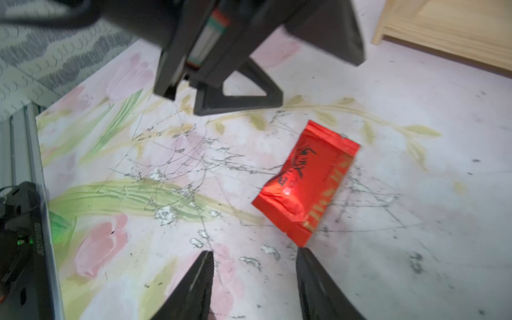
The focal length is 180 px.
**Which way to the red foil tea bag near (294,198) from the tool tip, left or right?**
From what I can see, right.

**how far ahead along the gripper direction is the red foil tea bag near (294,198)
I need it in cm.**
Approximately 6.2 centimetres.

